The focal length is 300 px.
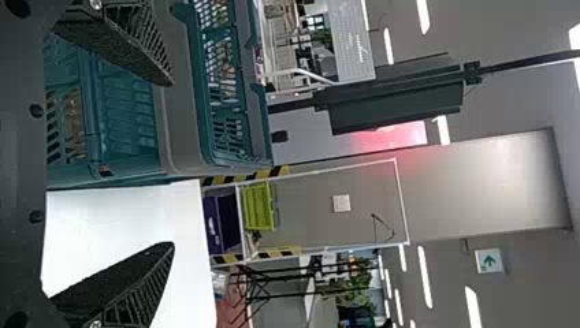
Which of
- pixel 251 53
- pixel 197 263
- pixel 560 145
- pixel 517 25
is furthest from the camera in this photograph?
pixel 517 25

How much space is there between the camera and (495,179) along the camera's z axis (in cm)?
213.1

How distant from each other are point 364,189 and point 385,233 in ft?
1.178

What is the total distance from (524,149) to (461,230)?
73.3 centimetres

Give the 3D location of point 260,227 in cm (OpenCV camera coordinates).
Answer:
(-23.5, 45.0, 206.0)

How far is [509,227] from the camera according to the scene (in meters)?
2.097

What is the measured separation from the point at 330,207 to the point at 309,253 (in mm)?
385

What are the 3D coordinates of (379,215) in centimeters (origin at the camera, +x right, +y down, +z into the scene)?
(64.3, 39.7, 224.4)

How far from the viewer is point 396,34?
19.265ft

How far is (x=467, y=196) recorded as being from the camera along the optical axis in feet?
7.077

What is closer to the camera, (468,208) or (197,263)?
(197,263)

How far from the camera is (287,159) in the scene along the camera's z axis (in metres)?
2.402

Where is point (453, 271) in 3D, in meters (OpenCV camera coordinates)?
(2.246, 1.535, 4.164)

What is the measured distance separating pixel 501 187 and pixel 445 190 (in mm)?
383

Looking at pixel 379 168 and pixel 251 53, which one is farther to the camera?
pixel 379 168

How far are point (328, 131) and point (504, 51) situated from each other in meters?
1.765

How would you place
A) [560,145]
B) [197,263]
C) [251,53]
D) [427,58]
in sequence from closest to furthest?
[251,53] < [197,263] < [427,58] < [560,145]

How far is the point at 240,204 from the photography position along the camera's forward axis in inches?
80.29

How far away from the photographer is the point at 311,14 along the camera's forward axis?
335.74 inches

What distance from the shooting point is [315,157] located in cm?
236.9

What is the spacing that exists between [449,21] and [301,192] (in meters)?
2.978

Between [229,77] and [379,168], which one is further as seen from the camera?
[379,168]

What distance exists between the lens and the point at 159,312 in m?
0.568
